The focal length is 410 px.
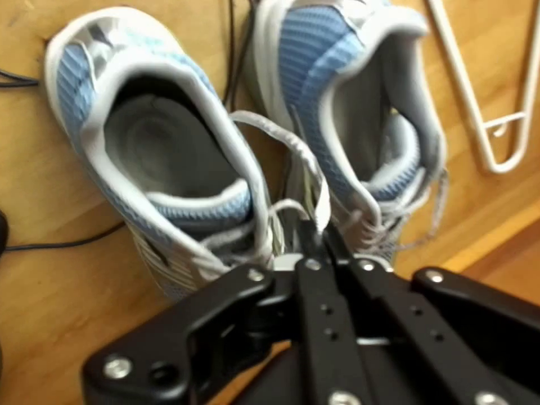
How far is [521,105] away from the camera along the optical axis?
41.3 cm

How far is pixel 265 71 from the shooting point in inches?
10.11

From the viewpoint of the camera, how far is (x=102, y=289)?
1.028 feet

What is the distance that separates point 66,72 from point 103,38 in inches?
0.92

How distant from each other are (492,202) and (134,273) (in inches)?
14.90

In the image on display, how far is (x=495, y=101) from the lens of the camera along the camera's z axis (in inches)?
15.67

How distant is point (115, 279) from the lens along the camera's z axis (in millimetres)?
314

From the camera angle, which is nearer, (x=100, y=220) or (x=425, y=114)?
(x=425, y=114)

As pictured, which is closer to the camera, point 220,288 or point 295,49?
point 220,288

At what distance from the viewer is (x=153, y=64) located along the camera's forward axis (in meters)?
0.163

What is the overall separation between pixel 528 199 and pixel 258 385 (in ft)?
1.637

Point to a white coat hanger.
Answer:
[458, 67]

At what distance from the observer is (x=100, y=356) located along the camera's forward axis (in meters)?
0.085

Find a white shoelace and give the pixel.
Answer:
[299,147]

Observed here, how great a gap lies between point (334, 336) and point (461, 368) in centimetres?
2.4

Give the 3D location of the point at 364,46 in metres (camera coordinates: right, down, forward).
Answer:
(0.043, -0.072, 0.194)

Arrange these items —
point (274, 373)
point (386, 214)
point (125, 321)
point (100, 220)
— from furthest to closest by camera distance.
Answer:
point (125, 321)
point (100, 220)
point (386, 214)
point (274, 373)

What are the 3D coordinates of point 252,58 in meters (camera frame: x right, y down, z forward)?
(-0.012, -0.091, 0.262)

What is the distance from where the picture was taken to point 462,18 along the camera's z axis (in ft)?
1.121
